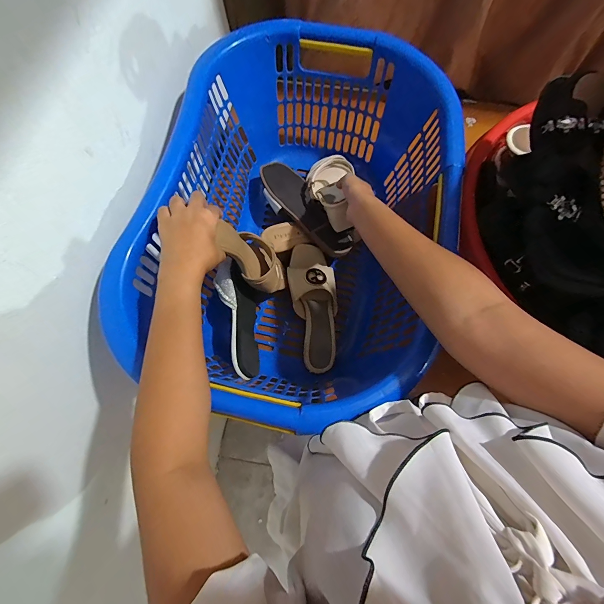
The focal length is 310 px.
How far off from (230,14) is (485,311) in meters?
0.793

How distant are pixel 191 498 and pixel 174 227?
26.8cm

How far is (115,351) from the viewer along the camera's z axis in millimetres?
342

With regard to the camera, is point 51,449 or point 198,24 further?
point 198,24

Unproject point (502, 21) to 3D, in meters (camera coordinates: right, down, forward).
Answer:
(0.400, -0.557, 0.610)

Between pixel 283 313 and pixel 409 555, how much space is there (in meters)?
0.438

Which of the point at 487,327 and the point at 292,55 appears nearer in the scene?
the point at 487,327

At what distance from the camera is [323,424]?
0.312 meters

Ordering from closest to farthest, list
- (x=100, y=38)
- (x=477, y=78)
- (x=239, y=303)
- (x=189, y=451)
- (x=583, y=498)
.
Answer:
(x=583, y=498), (x=189, y=451), (x=100, y=38), (x=239, y=303), (x=477, y=78)

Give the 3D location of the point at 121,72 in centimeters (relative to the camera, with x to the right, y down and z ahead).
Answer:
(-22.9, -29.2, 38.9)

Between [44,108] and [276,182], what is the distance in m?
0.365

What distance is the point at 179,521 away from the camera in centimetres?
22.8

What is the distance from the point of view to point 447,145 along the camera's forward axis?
0.421 metres

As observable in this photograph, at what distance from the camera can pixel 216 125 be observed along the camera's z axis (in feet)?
1.686

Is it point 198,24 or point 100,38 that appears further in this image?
point 198,24

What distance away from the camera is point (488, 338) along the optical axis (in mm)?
256

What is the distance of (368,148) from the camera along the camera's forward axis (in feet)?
2.103

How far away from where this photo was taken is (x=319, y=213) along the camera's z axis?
1.887ft

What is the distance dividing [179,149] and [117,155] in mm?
77

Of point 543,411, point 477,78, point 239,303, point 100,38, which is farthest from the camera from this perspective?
point 477,78

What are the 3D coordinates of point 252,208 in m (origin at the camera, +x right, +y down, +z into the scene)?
(-0.105, -0.199, 0.652)

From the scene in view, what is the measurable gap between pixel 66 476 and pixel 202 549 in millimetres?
304

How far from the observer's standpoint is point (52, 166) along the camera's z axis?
0.317 m
